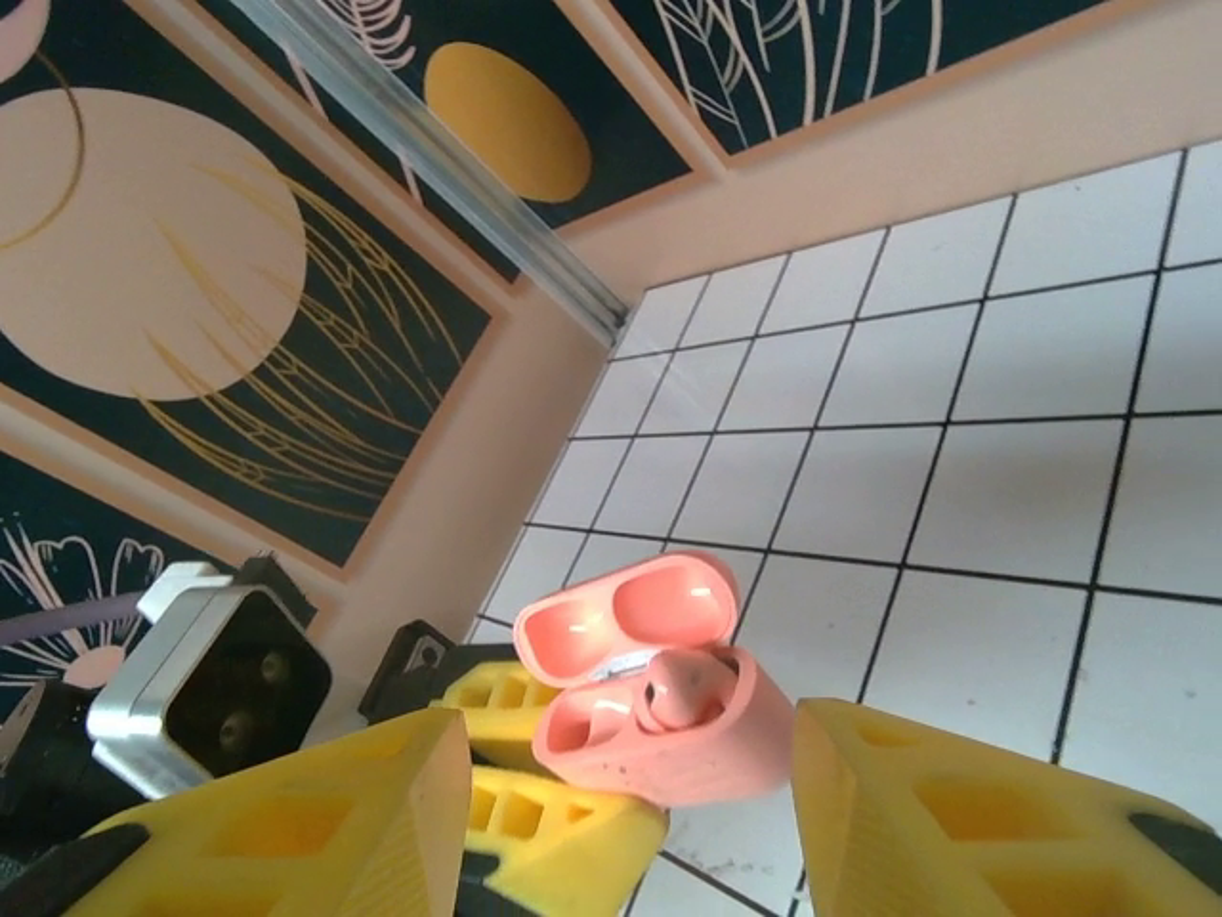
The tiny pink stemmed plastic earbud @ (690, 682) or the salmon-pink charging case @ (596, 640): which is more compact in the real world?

the tiny pink stemmed plastic earbud

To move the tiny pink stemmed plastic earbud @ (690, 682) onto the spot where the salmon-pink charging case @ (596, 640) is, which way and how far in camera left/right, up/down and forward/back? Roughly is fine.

left by 18 millimeters, up by 2 millimeters, forward by 28 millimeters

